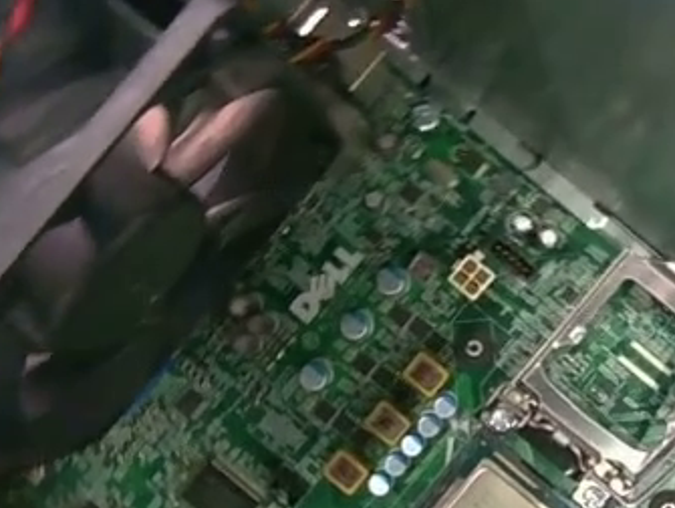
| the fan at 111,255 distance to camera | 5.4in |
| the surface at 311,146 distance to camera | 7.1in |
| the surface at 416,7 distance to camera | 8.0in |
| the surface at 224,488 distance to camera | 9.5in |
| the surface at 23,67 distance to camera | 4.1in |
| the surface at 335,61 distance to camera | 8.5in |
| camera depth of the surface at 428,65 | 9.7in |
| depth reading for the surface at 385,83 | 9.5in |
